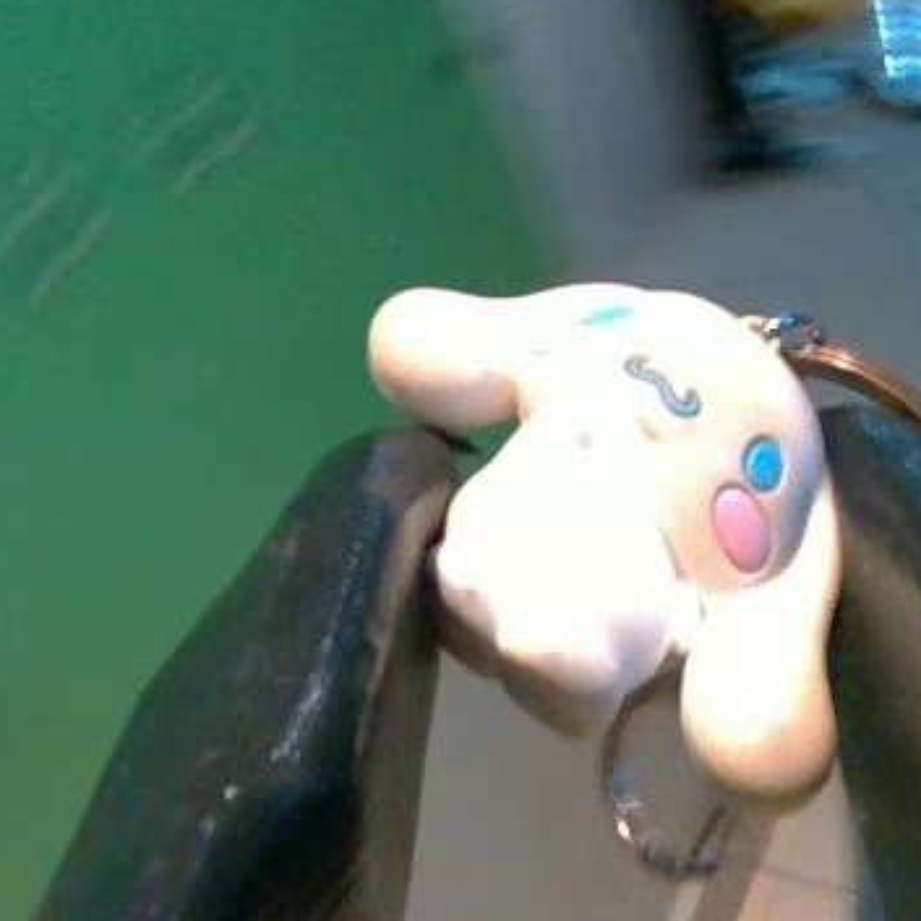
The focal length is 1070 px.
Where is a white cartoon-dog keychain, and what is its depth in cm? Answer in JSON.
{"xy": [648, 530], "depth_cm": 8.2}
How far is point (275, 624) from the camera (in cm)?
6.9
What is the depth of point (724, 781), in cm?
8.3
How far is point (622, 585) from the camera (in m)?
0.08
